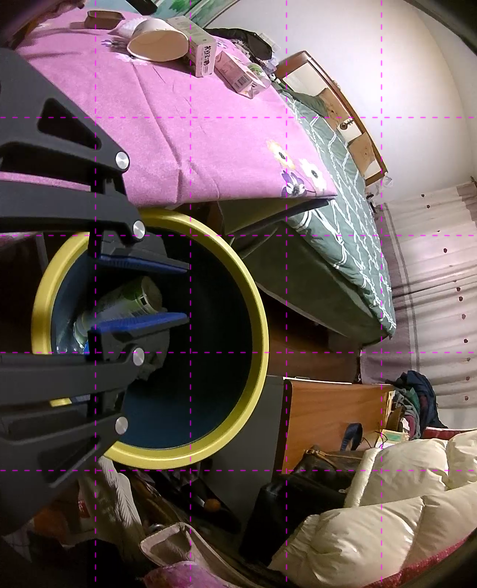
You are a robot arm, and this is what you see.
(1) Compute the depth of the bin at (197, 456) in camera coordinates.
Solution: roughly 0.159 m
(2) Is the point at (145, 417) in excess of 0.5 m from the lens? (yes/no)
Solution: no
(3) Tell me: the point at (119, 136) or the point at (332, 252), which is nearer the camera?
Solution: the point at (119, 136)
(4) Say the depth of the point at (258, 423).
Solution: roughly 0.480 m
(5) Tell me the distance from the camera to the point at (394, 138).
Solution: roughly 1.791 m
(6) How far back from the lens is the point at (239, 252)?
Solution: roughly 0.765 m
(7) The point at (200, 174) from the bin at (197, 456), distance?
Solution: roughly 0.250 m
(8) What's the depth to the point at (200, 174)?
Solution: roughly 0.178 m
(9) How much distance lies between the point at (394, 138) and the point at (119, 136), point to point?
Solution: roughly 3.174 m
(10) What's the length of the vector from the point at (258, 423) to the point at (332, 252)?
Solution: roughly 0.665 m
